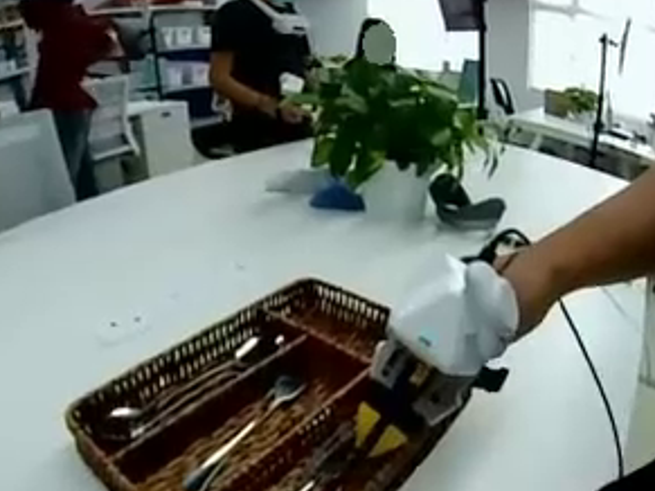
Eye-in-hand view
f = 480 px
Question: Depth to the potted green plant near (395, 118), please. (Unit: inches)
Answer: 32.1 in, roughly.

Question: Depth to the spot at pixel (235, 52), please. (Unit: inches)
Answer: 60.9 in, roughly.

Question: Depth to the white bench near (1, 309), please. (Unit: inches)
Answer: 23.5 in, roughly.

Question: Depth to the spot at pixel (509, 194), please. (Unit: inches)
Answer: 47.8 in, roughly.

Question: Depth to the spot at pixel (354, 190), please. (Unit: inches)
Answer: 36.8 in, roughly.

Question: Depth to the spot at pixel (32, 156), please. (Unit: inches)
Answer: 40.5 in, roughly.

